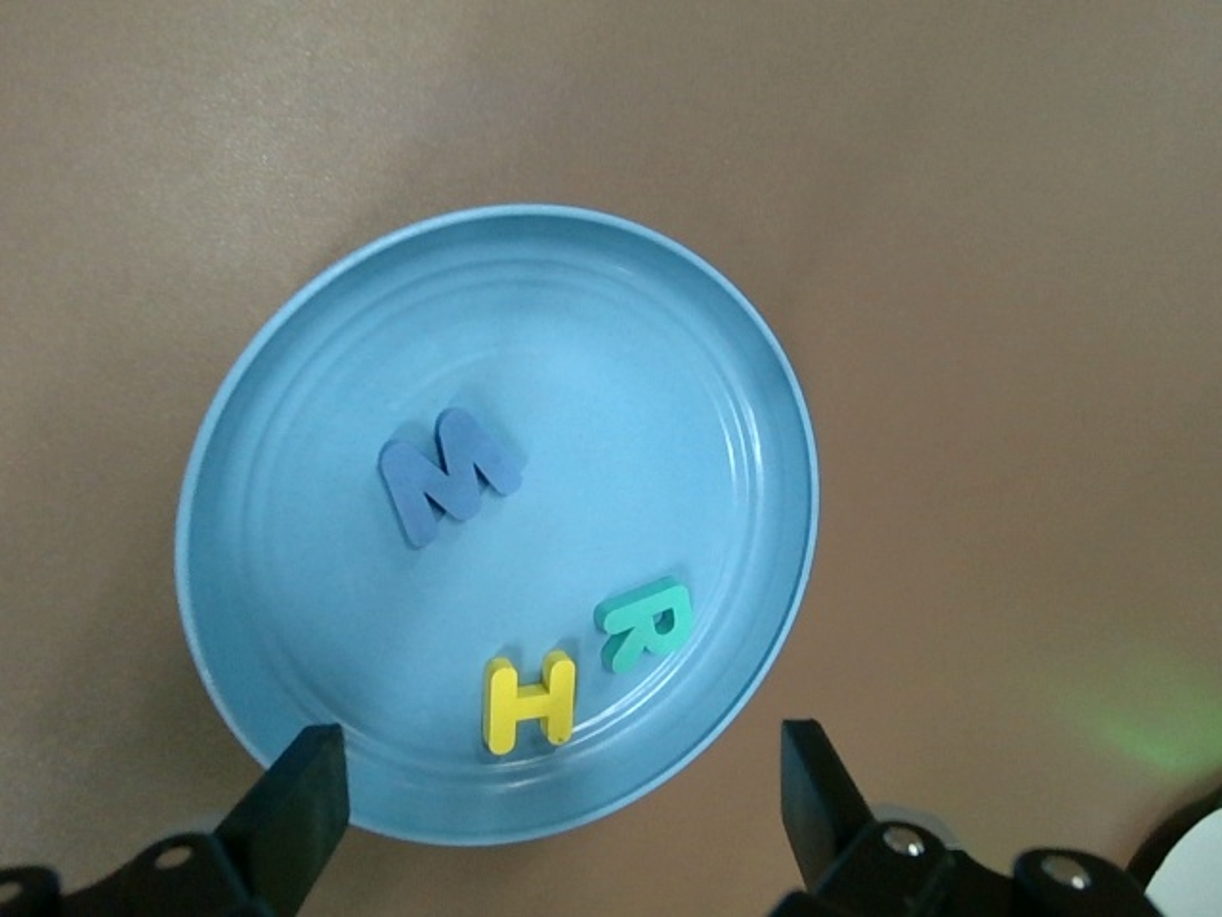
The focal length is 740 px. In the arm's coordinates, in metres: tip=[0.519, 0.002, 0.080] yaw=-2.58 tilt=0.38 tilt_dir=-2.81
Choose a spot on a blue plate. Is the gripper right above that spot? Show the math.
Blue plate: at (604, 354)
Going straight down, the gripper lands at: (484, 596)
Error right in the image ≈ 0.043 m
Error up in the image ≈ 0.077 m
Image right, in the arm's axes = (cos(yaw), sin(yaw)) = (cos(-2.58), sin(-2.58)) = (-0.846, -0.533)
Image up, in the arm's axes = (-sin(yaw), cos(yaw)) = (0.533, -0.846)
Move = error right * image right + error up * image up = 0.043 * (-0.846, -0.533) + 0.077 * (0.533, -0.846) = (0.005, -0.088) m
Goal = tip + move = (0.519, 0.002) + (0.005, -0.088) = (0.524, -0.086) m
Length of the move = sqrt(0.005^2 + (-0.088)^2) = 0.088 m
Lined up (within 0.02 m)? 0.088 >= 0.02, so no
